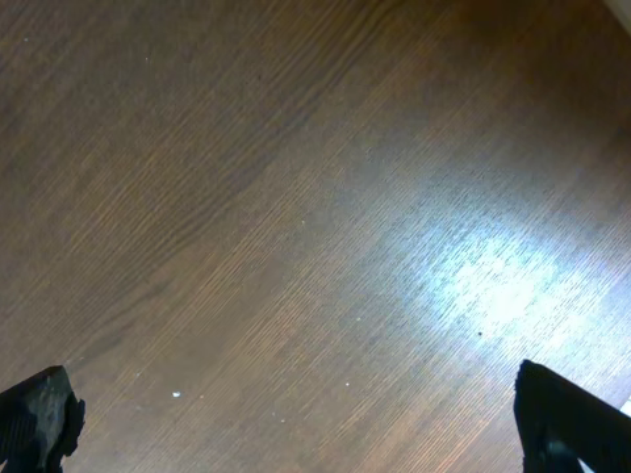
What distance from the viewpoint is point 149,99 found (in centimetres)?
28.0

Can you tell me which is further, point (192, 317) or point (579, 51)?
point (579, 51)

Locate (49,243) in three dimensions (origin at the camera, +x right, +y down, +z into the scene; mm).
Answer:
(-185, 5, 280)

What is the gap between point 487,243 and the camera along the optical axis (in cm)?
34.9

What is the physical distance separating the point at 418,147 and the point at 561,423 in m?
0.265

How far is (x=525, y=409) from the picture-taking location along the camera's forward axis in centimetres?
9.4

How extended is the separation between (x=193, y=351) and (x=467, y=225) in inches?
9.09

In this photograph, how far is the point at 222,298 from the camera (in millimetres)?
312

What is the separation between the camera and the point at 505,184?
1.128 ft

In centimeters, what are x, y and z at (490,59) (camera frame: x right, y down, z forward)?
(12.9, -13.1, 32.6)

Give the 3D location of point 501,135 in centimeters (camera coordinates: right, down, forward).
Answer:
(14.0, -7.7, 33.7)

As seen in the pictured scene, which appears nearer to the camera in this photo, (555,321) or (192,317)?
(192,317)

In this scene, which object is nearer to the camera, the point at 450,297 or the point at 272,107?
the point at 272,107

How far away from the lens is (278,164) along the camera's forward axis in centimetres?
30.5

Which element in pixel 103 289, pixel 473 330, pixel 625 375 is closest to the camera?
pixel 103 289

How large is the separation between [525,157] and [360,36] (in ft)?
0.517

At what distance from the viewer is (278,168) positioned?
12.01 inches

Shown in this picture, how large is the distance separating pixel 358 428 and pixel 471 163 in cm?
22.9

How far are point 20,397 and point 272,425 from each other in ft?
0.959

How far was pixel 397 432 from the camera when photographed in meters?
0.360

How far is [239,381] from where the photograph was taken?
0.325m

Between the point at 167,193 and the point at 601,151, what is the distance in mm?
338

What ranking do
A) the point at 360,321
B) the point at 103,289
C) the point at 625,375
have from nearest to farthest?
the point at 103,289 < the point at 360,321 < the point at 625,375
